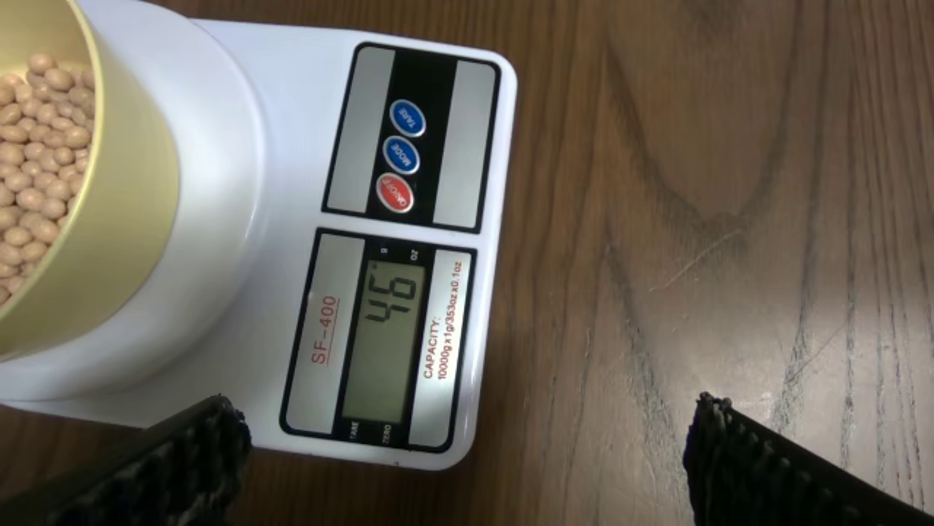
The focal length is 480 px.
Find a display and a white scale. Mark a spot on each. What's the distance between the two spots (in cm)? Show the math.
Display: pixel (390, 300), depth ≈ 16.0 cm
White scale: pixel (307, 311), depth ≈ 15.8 cm
Difference across the image ≈ 2.8 cm
Depth difference = 16.0 − 15.8 = 0.2 cm
Distance = √(difference across the image² + depth difference²) = √(2.8² + 0.2²) = 2.8 cm
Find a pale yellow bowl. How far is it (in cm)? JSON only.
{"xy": [105, 253], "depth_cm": 11.6}
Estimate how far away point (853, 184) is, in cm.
17.6
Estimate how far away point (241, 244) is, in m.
0.154
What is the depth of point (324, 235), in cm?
16.3
